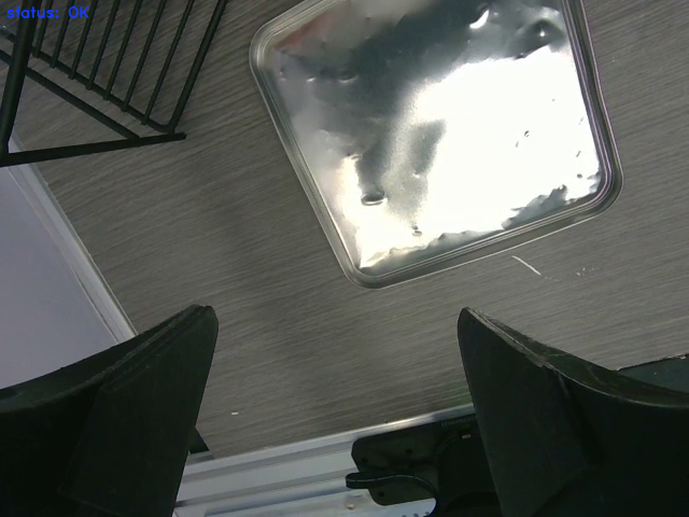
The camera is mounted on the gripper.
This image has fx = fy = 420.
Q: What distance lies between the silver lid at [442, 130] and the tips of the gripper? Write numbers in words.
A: Seventeen centimetres
